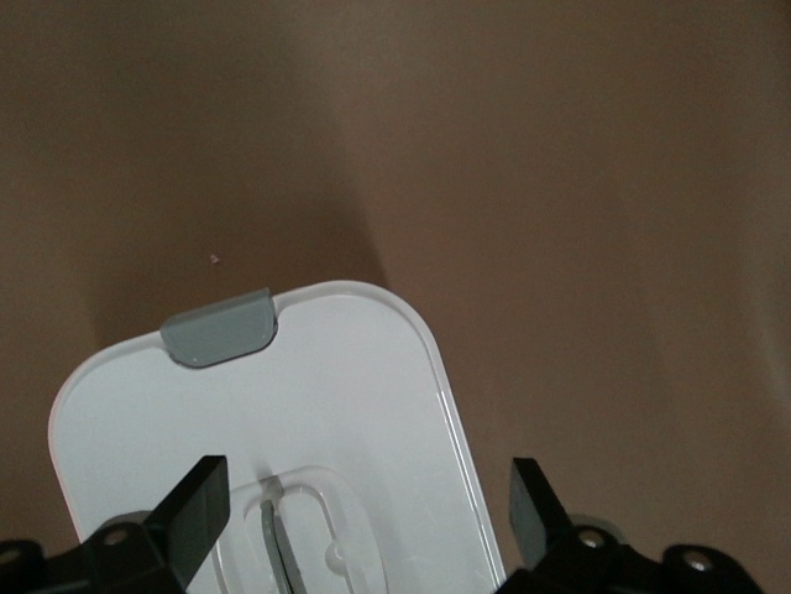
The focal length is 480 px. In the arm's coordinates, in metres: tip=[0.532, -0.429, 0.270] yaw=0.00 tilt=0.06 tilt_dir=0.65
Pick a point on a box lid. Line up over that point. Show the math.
Box lid: pixel (336, 427)
Spot straight below the gripper: (372, 398)
Offset right in the picture ≈ -0.021 m
Offset up in the picture ≈ -0.017 m
Picture right, in the arm's axes = (cos(yaw), sin(yaw)) = (cos(0.00), sin(0.00)) = (1.000, 0.000)
Picture up, in the arm's axes = (-sin(yaw), cos(yaw)) = (0.000, 1.000)
Move = offset right × picture right + offset up × picture up = -0.021 × (1.000, 0.000) + (-0.017) × (0.000, 1.000) = (-0.021, -0.017) m
New position = tip + move = (0.532, -0.429) + (-0.021, -0.017) = (0.511, -0.446) m
Length of the move = √((-0.021)² + (-0.017)²) = 0.027 m
Lined up already (within 0.02 m)? 0.027 ≥ 0.02, so no
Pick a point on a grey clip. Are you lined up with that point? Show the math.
Grey clip: pixel (237, 327)
Spot straight below the gripper: (372, 398)
Offset right in the picture ≈ -0.075 m
Offset up in the picture ≈ 0.044 m
Picture right, in the arm's axes = (cos(yaw), sin(yaw)) = (cos(0.00), sin(0.00)) = (1.000, 0.000)
Picture up, in the arm's axes = (-sin(yaw), cos(yaw)) = (0.000, 1.000)
Move = offset right × picture right + offset up × picture up = -0.075 × (1.000, 0.000) + 0.044 × (0.000, 1.000) = (-0.075, 0.044) m
New position = tip + move = (0.532, -0.429) + (-0.075, 0.044) = (0.457, -0.385) m
Length of the move = √((-0.075)² + 0.044²) = 0.087 m
Lined up (within 0.02 m)? 0.087 ≥ 0.02, so no
